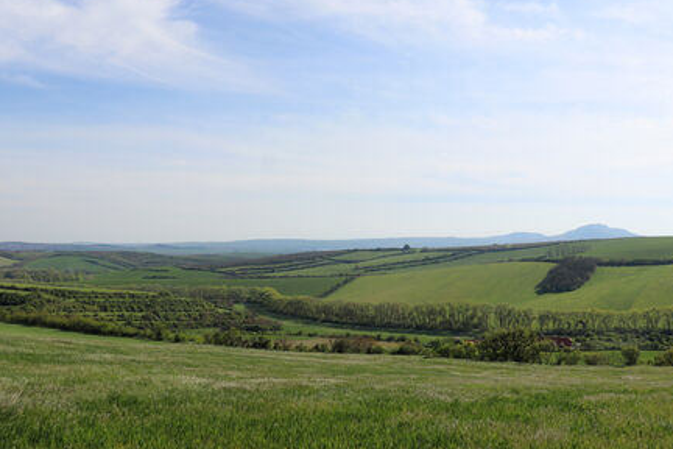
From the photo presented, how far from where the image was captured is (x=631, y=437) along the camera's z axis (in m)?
8.46

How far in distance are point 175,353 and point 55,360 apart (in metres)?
18.1

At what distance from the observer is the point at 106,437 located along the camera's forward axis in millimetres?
7013

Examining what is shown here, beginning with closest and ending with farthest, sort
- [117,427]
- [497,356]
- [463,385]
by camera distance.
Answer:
[117,427] < [463,385] < [497,356]

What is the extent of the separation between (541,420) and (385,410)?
314 centimetres

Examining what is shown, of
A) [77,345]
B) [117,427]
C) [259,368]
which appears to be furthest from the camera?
[77,345]

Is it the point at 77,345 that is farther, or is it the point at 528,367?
the point at 528,367

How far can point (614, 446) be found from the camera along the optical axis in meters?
7.63

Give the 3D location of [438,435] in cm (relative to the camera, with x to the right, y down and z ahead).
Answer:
(173, 357, 795)

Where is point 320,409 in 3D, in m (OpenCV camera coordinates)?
(-0.33, 3.77, 9.60)

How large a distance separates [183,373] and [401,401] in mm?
11247

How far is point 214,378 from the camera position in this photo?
55.5ft

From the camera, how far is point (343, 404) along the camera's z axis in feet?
34.1

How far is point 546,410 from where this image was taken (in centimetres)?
1069

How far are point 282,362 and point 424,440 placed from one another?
30061 millimetres

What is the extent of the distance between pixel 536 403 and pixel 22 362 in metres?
18.9

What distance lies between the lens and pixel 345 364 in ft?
129

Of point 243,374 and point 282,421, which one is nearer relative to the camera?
point 282,421

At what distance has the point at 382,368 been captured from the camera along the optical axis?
35.2 meters

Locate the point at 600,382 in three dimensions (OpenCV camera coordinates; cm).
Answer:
(1331, 799, 2350)

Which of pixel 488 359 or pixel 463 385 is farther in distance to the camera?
pixel 488 359

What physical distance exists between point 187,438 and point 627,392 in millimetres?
16112

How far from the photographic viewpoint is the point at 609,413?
1056cm
